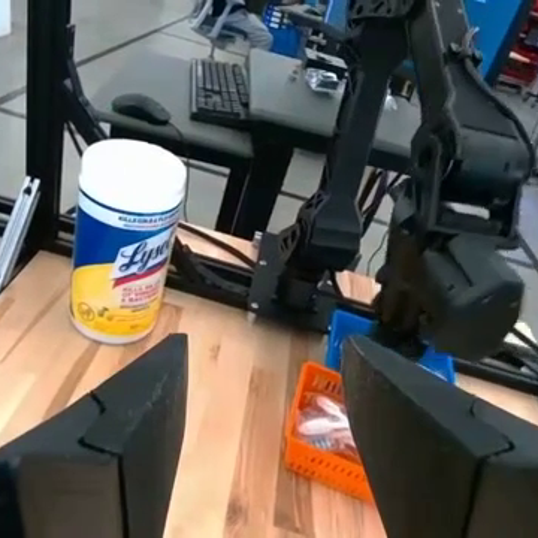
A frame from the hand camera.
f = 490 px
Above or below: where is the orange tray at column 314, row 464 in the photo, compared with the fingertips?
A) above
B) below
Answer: B
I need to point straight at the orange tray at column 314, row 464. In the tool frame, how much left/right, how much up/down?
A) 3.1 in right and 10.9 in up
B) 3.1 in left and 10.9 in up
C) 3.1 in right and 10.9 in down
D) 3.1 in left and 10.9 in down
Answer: C
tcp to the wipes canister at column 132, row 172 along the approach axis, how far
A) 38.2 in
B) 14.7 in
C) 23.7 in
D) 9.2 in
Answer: B
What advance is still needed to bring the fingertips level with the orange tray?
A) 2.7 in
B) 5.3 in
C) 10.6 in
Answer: C
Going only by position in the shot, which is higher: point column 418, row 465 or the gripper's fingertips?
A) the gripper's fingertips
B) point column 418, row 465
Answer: A
